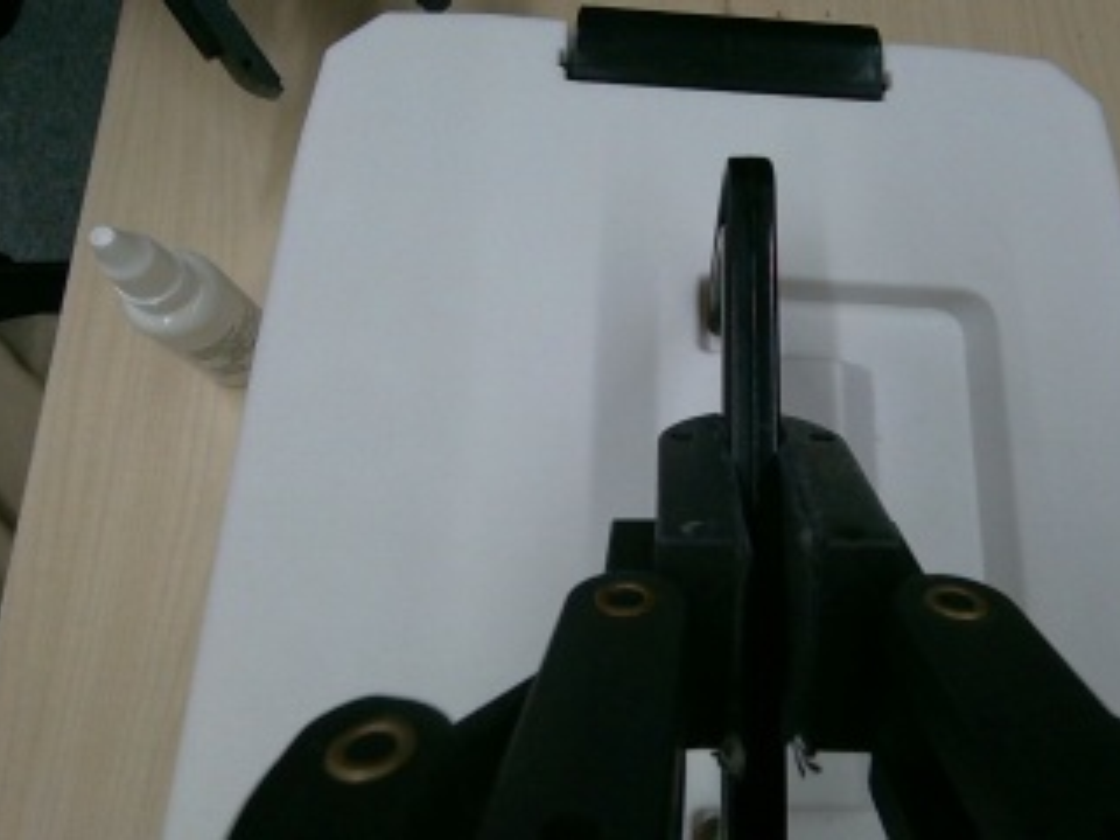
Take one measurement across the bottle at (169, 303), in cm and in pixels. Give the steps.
True size: about 2.8 cm
Edges: (150, 334), (199, 257)
Size in pixels = sqrt((199 - 150)^2 + (334 - 257)^2) = 91 px
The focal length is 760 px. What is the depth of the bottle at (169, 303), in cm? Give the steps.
Depth = focal length * true size / size in pixels = 760 * 2.8 / 91 = 23.4 cm
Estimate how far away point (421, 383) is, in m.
0.146
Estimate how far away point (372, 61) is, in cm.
16.5
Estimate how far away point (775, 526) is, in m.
0.090
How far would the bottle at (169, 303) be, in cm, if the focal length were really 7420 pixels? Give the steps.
Depth = focal length * true size / size in pixels = 7420 * 2.8 / 91 = 228.3 cm
